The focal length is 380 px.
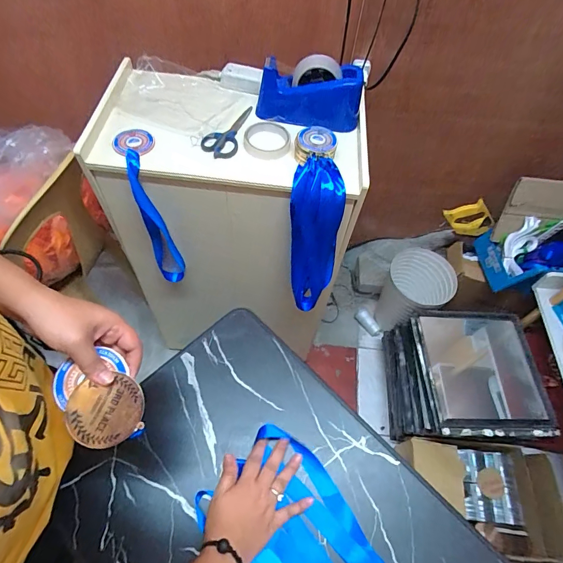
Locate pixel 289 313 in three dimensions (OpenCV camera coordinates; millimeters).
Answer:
(22, 85, 1002)

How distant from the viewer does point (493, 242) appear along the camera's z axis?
119.8cm

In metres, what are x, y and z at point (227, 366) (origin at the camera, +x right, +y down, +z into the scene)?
(-0.090, 0.141, 0.633)

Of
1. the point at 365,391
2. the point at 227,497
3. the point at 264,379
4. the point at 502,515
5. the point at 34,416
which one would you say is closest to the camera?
the point at 34,416

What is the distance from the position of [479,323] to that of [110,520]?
113.2cm

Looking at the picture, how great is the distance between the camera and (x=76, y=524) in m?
0.516

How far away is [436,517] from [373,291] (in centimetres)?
103.9

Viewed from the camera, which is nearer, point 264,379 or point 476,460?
point 264,379

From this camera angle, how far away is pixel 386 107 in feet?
3.544

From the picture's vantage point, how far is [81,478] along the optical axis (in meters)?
0.541

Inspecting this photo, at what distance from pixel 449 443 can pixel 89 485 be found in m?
0.965

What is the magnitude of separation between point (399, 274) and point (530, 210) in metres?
0.453

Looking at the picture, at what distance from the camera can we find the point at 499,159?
1182 millimetres

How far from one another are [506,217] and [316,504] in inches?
41.14

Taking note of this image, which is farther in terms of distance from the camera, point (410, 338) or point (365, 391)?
point (365, 391)

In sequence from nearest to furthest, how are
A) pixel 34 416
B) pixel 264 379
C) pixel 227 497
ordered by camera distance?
pixel 34 416
pixel 227 497
pixel 264 379

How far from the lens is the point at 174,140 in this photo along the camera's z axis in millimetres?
745

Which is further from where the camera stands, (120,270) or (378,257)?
(378,257)

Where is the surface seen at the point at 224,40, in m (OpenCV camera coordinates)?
(-0.152, -0.644, 1.000)

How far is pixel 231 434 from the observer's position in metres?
0.578

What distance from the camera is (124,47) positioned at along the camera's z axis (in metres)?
1.048

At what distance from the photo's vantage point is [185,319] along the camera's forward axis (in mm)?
1101

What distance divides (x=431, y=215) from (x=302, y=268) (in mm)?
783
